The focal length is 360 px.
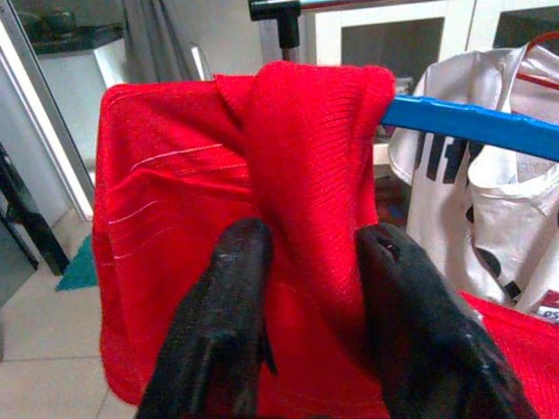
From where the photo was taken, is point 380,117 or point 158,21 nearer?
point 380,117

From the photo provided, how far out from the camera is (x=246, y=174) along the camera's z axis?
0.368ft

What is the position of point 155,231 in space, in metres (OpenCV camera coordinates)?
(-0.046, 0.008, 0.128)

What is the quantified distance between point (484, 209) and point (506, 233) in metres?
0.049

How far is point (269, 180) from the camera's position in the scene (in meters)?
0.094

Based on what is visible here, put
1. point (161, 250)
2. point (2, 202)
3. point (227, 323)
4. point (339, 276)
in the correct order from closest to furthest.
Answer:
1. point (227, 323)
2. point (339, 276)
3. point (161, 250)
4. point (2, 202)

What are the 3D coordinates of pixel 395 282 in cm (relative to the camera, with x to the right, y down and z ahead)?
(2.2, 1.4, 7.1)

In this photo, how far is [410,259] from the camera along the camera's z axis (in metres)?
0.074

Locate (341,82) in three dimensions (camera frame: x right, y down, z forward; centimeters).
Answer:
(1.4, -3.3, 9.2)

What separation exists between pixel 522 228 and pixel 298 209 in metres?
0.522

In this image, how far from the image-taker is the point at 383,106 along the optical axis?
0.094m

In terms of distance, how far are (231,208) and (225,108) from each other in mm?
32

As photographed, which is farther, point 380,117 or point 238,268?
point 380,117

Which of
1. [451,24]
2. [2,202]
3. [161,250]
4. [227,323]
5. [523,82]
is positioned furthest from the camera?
[2,202]

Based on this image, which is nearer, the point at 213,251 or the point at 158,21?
the point at 213,251

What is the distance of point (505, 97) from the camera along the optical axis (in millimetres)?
481

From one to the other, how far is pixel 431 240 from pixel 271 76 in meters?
0.606

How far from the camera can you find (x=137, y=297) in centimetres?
13.2

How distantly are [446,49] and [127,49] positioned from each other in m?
0.891

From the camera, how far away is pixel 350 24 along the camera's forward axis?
0.822 m

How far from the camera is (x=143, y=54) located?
1057 mm

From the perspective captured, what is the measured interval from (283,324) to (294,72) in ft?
0.224

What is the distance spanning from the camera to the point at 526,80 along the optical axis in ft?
1.523
